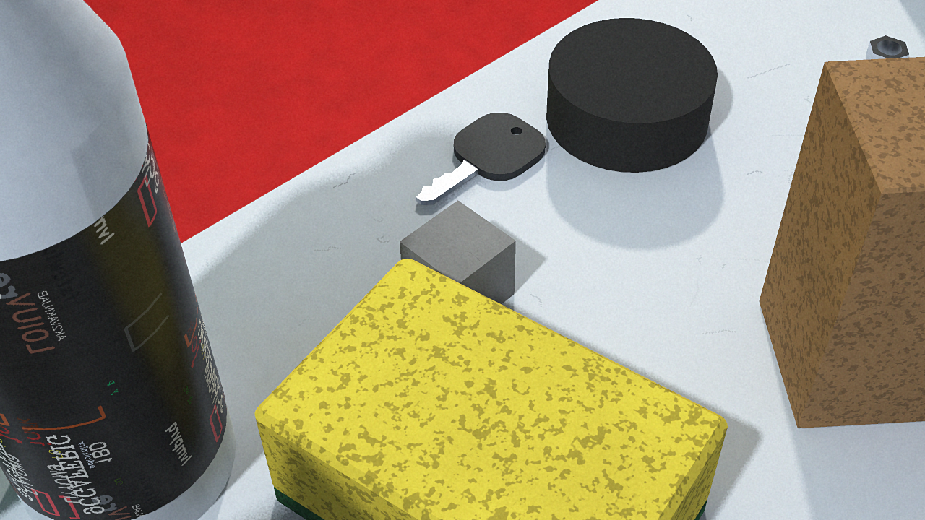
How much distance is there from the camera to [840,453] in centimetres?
31.0

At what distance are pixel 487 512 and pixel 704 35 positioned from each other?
0.807ft

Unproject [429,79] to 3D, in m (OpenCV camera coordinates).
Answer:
(-0.045, -0.244, 1.549)

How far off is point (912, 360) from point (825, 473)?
0.126ft

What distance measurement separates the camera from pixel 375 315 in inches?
11.53

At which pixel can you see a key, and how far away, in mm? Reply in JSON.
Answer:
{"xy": [489, 154], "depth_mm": 388}

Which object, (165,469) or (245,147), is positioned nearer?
(165,469)

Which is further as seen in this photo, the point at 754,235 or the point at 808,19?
the point at 808,19

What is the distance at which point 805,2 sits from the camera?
0.449 metres

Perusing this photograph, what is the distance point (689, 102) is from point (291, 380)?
0.171 meters

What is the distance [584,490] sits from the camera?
0.845 ft

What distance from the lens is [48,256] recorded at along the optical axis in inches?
8.47

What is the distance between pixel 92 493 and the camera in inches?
10.68

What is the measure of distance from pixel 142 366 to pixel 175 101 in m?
1.335

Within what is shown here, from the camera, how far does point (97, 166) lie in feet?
0.698

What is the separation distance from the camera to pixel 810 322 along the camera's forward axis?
29.9cm

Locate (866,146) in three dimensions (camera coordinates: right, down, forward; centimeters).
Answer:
(9.1, -2.6, 25.7)

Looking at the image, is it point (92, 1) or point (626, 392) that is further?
point (92, 1)
